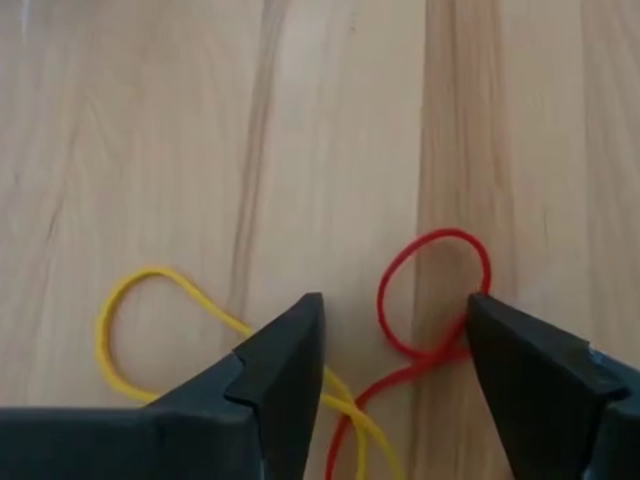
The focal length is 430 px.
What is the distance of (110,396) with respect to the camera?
0.340 feet

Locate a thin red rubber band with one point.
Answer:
[427, 296]

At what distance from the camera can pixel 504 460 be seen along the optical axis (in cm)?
9.7

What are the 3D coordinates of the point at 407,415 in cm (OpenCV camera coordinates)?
(2.1, 4.1, 10.0)

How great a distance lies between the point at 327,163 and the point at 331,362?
0.049 metres

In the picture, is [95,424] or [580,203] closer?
[95,424]

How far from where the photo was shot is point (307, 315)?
9.1 centimetres

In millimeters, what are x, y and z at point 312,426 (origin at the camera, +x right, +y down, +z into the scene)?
(-1, 40, 93)

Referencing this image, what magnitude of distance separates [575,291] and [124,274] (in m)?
0.111

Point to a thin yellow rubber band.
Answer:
(148,327)

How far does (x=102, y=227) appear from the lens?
0.110m

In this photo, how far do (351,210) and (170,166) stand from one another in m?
0.047

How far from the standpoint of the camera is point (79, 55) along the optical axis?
11.8cm

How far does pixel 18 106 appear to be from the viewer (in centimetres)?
11.7

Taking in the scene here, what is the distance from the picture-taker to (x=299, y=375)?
0.261 feet

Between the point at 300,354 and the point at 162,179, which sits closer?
the point at 300,354

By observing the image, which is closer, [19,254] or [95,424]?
[95,424]

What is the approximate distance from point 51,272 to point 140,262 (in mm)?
22

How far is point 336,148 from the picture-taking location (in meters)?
0.111
